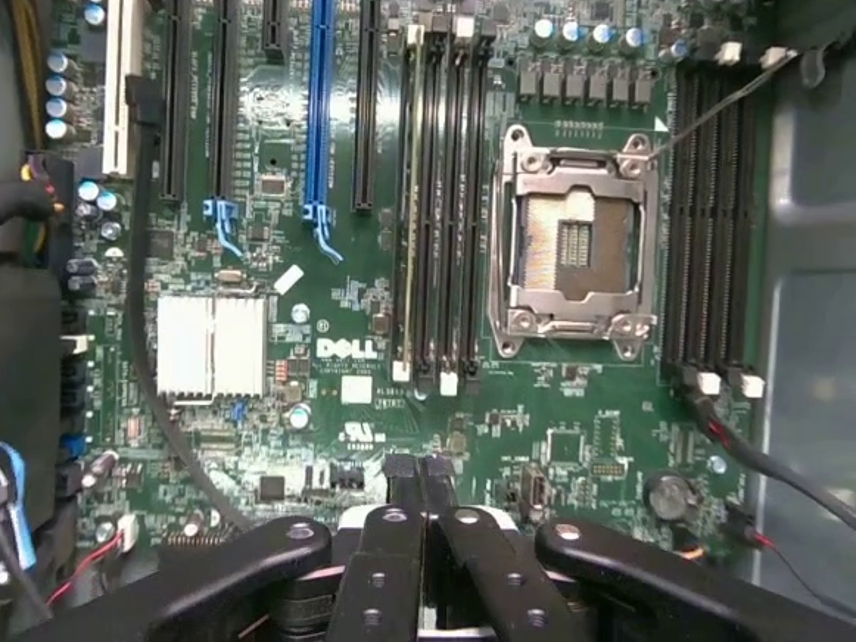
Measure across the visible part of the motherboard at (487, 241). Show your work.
Real size: about 31.0 cm
Edges: (75, 237), (762, 245)
Size in the image = sqrt((762 - 75)^2 + (245 - 237)^2) = 687 px
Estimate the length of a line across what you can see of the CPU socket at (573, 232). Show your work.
Real size: about 8.4 cm
Edges: (571, 338), (576, 149)
Size in the image = sqrt((576 - 571)^2 + (338 - 149)^2) = 189 px
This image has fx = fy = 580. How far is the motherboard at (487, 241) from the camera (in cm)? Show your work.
Depth = focal length * real size / size in the image = 580 * 31.0 / 687 = 26.2 cm
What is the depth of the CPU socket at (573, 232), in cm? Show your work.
Depth = focal length * real size / size in the image = 580 * 8.4 / 189 = 25.8 cm
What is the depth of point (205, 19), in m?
0.25
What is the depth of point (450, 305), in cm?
25.7
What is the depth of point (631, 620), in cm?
9.1
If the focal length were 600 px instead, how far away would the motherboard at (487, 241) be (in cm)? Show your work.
Depth = focal length * real size / size in the image = 600 * 31.0 / 687 = 27.1 cm
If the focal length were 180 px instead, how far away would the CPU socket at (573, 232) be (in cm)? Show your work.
Depth = focal length * real size / size in the image = 180 * 8.4 / 189 = 8.0 cm
